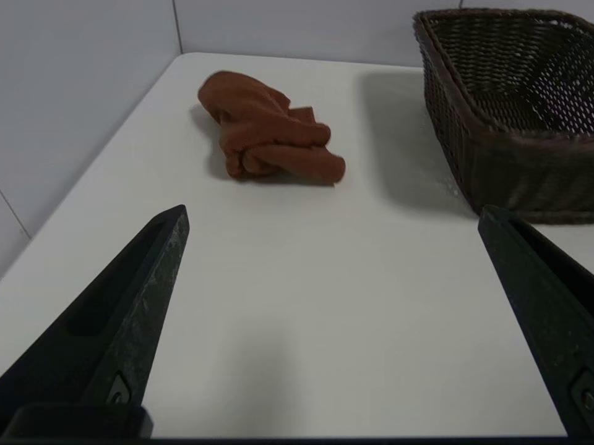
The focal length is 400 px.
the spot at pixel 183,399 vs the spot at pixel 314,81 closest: spot at pixel 183,399
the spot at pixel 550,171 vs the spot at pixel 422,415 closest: spot at pixel 422,415
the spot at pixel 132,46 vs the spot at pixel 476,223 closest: spot at pixel 476,223
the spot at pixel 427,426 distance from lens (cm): 23.3
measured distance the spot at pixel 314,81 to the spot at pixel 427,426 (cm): 44.8
